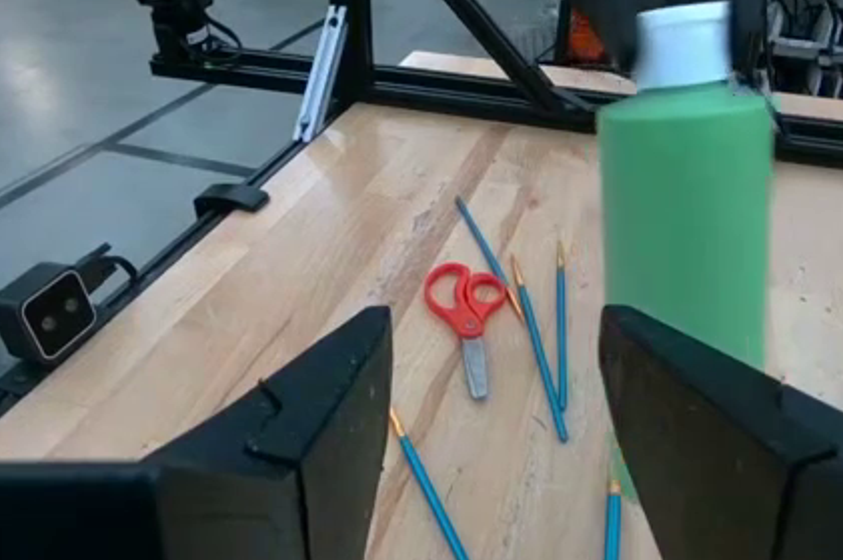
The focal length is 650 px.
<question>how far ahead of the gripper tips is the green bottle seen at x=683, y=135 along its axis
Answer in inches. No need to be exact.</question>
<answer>3 in</answer>
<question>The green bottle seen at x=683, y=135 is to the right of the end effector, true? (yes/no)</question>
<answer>yes</answer>
